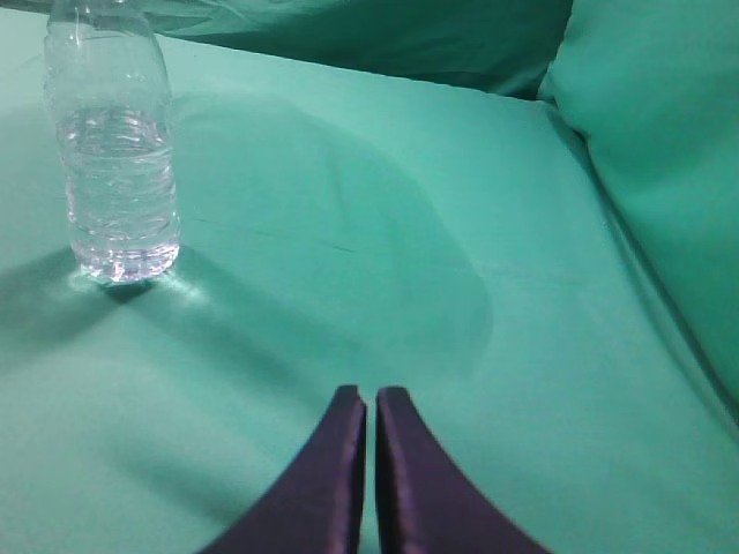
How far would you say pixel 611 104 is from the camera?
48.3 cm

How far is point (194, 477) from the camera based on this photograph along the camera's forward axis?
0.245m

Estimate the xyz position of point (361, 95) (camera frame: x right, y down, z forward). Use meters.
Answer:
(-0.010, -0.170, 0.597)

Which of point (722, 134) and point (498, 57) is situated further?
point (498, 57)

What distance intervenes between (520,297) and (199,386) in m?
0.204

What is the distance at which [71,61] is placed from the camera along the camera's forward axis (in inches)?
9.97

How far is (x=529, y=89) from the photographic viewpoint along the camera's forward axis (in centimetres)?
68.8

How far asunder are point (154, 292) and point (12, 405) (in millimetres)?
91

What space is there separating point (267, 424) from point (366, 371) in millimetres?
60

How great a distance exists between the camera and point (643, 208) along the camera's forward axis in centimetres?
42.4

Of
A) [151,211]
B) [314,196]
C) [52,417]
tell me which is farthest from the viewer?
[314,196]

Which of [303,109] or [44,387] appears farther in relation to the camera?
[303,109]

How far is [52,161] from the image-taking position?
1.386 ft

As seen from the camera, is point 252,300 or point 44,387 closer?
point 44,387

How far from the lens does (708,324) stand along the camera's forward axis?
1.109ft

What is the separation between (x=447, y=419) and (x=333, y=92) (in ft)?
1.331

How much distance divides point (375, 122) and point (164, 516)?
40.3cm

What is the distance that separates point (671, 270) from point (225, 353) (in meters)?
0.291

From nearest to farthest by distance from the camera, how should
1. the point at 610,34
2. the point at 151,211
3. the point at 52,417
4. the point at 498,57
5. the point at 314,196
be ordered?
the point at 52,417 → the point at 151,211 → the point at 314,196 → the point at 610,34 → the point at 498,57

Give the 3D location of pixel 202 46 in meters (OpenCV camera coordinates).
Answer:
(-0.192, -0.239, 0.648)

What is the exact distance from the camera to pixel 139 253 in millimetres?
329

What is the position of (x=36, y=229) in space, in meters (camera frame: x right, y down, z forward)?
(-0.211, -0.017, 0.360)

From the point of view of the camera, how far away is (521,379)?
31.3 cm
